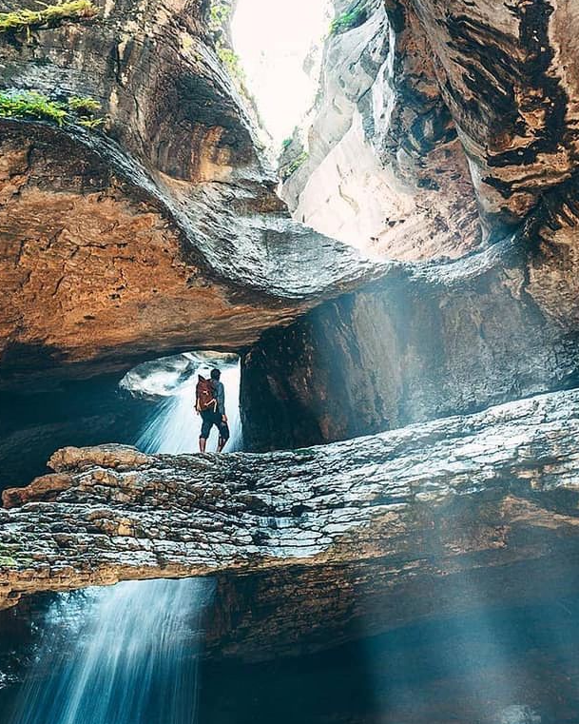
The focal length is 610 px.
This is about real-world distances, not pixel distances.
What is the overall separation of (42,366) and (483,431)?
20.7 feet

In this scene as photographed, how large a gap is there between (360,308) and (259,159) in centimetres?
295

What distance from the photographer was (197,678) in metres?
9.43

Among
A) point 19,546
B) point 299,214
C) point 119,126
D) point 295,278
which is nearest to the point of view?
point 19,546

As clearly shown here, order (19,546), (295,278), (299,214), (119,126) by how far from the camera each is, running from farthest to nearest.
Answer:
(299,214)
(295,278)
(119,126)
(19,546)

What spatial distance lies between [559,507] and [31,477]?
8.39m

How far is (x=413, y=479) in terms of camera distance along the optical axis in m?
6.19

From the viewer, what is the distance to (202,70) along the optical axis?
876cm

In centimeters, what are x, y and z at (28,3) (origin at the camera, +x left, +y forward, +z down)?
(304, 730, -418)

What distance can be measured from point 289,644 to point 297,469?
12.1 ft

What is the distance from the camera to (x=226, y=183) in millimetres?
9082

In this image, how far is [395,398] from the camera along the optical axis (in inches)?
323

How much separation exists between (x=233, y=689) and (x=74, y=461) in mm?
4836

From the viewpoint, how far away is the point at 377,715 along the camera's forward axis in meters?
7.77

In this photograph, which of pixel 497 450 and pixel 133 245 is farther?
pixel 133 245

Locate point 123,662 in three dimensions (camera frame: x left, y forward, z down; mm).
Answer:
(2671, 9841, 4858)

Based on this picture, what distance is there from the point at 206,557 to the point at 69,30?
6129 millimetres

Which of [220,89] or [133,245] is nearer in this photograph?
[133,245]

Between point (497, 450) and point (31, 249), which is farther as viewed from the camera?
point (31, 249)

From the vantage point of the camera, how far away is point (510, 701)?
7292 millimetres

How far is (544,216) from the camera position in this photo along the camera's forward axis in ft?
21.9

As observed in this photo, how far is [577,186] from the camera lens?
625 cm

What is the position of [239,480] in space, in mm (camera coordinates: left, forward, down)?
(544, 6696, 1312)
